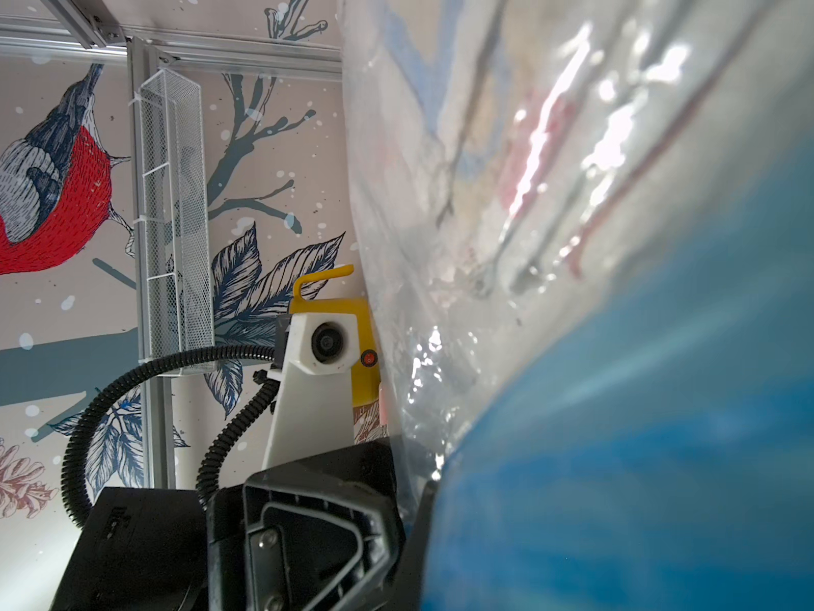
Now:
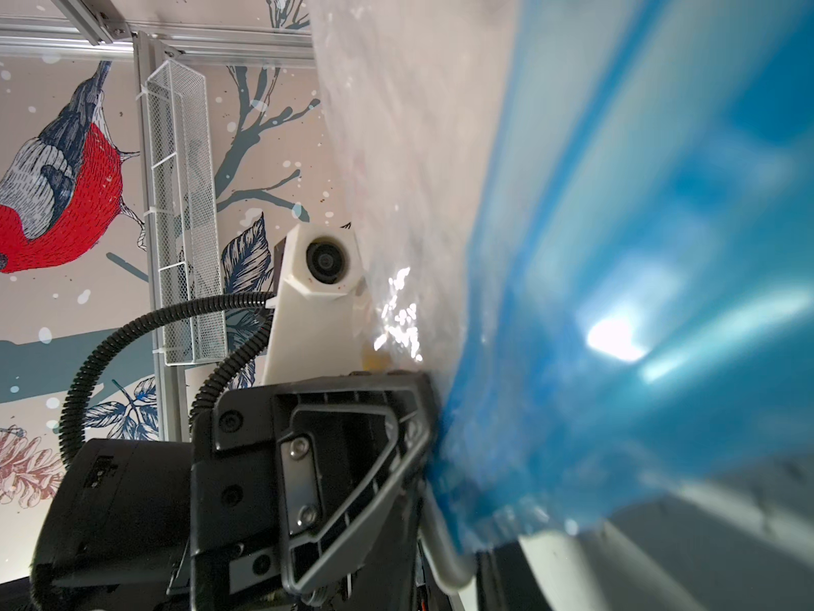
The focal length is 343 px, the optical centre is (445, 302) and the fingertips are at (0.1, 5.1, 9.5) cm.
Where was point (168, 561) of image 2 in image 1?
[169, 605]
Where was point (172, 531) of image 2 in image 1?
[176, 580]
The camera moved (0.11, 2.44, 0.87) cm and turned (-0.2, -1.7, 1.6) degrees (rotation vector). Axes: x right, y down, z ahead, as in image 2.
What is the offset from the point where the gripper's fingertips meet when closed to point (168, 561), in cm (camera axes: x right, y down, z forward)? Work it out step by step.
In image 1: (169, 605)
Lens distortion: small, but non-square pixels can throw off triangulation
Depth ~ 15.7 cm
Right of the camera ~ -12.7 cm
Down from the camera ~ 11.1 cm
Offset = (right, down, depth) - fingertips = (-12.7, 11.1, 15.7) - (0.1, 5.1, 9.5) = (-12.8, 6.0, 6.2) cm
If I closed now, would that point be between the fingertips? no
